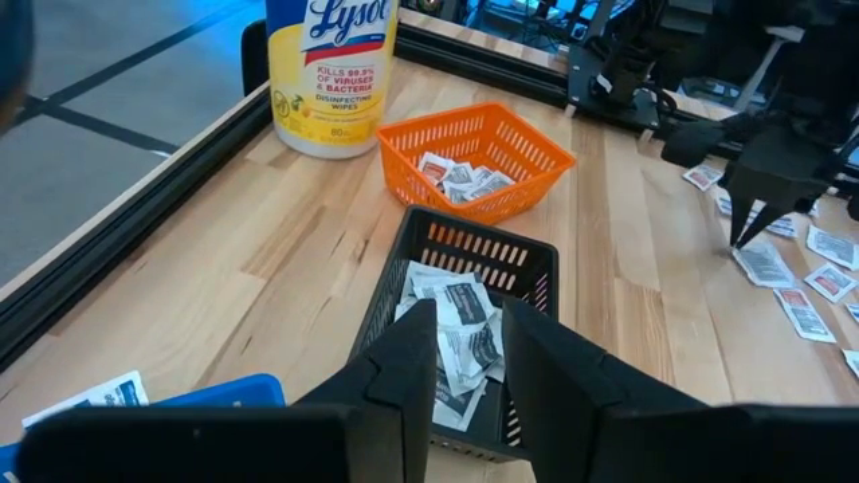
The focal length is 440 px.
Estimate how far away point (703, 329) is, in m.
0.368
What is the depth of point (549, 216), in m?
0.432
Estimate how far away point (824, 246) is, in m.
0.492
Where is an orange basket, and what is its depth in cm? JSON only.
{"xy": [469, 141], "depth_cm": 45.6}
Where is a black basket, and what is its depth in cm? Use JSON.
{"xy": [529, 262], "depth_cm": 32.4}
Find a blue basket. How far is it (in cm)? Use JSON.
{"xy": [201, 395], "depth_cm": 19.5}
